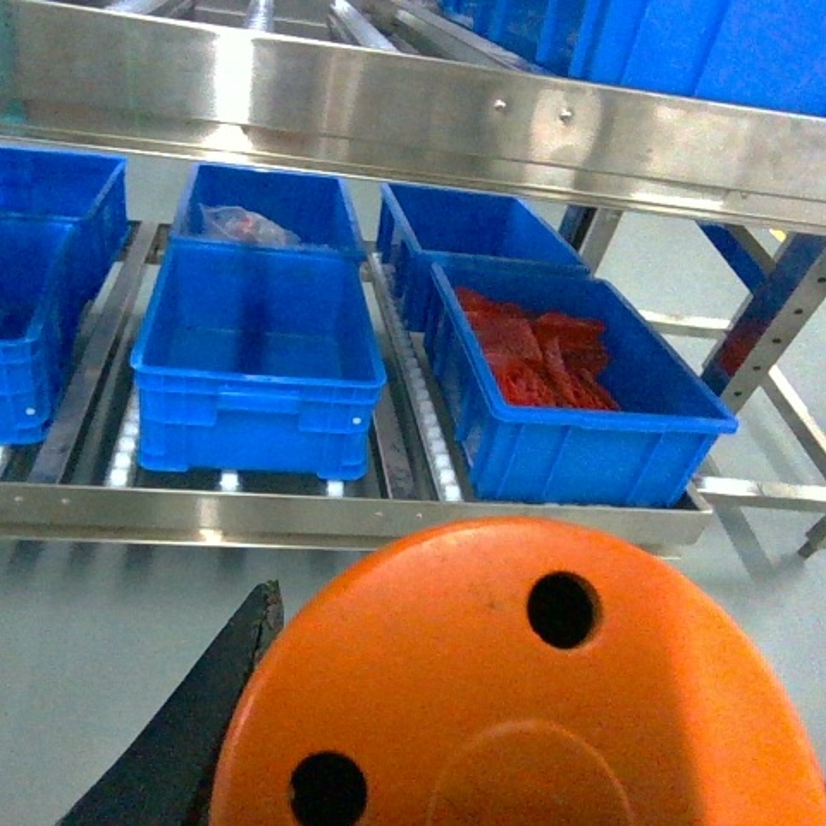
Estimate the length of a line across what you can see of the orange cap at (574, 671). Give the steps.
True size ~ 5.5 cm
Opposite edges: (255, 671), (773, 671)
Apparent size = 773 - 255 = 518 px
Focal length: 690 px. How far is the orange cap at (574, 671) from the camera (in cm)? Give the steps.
Depth = focal length * true size / apparent size = 690 * 5.5 / 518 = 7.3 cm
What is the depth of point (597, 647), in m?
0.071
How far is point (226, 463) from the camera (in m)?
0.946
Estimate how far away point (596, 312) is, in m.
1.247
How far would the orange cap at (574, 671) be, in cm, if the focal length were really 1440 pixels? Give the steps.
Depth = focal length * true size / apparent size = 1440 * 5.5 / 518 = 15.3 cm
